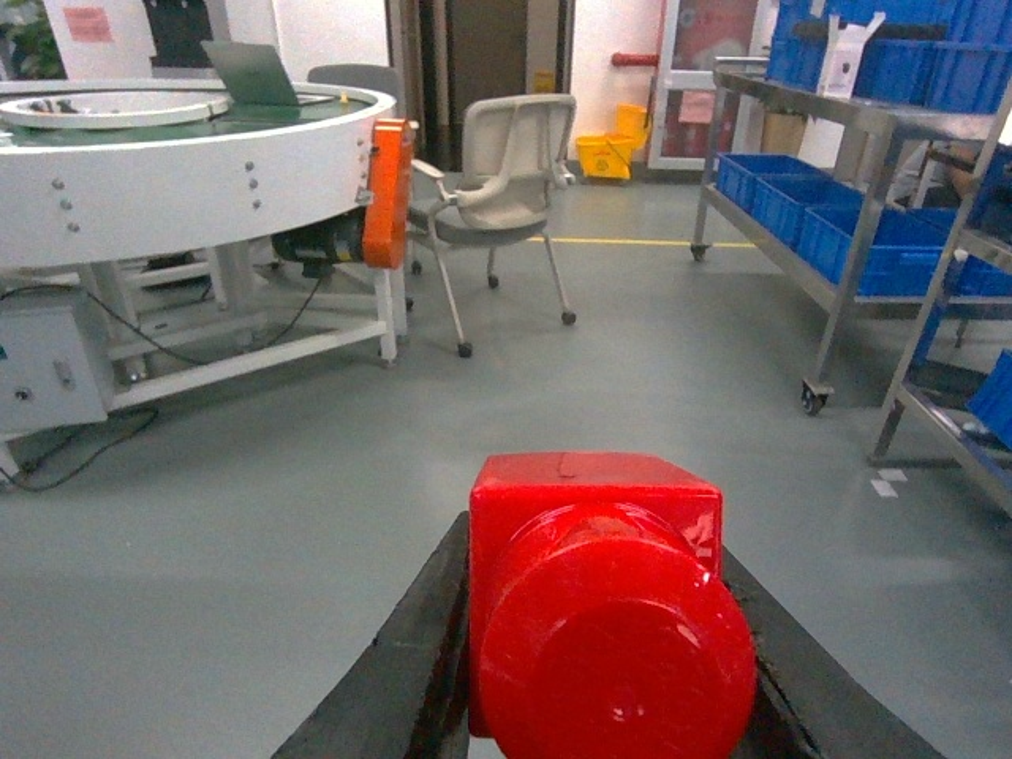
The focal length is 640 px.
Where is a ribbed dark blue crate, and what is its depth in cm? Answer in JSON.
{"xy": [781, 196], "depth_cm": 232.5}
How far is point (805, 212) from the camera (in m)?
2.155
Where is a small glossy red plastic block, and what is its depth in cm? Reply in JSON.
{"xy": [612, 649], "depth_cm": 6.1}
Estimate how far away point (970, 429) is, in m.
1.533
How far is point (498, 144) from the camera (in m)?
2.047
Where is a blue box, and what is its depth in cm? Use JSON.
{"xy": [894, 275], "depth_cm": 185.8}
